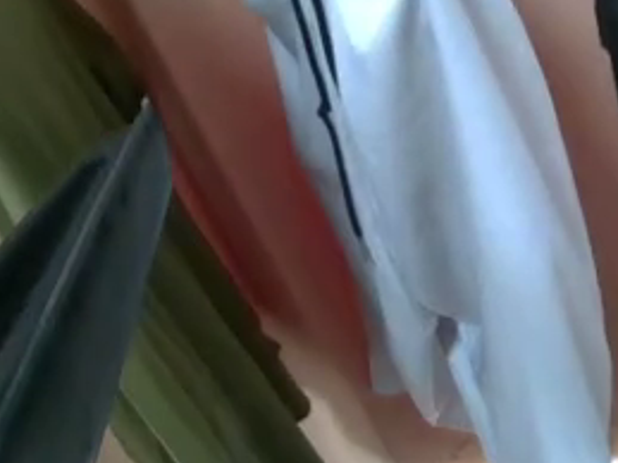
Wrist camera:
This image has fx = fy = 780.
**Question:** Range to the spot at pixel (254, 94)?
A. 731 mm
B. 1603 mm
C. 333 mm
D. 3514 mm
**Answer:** A

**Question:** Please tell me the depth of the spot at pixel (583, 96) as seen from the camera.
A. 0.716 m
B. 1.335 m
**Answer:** A

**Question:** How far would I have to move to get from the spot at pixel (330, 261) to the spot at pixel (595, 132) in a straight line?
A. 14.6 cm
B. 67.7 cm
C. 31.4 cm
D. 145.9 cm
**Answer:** C

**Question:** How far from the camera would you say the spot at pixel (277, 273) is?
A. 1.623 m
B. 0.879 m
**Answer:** B

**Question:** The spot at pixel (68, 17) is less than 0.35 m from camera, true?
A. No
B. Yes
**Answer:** A

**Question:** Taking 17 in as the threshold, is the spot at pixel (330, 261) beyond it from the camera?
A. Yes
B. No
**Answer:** A

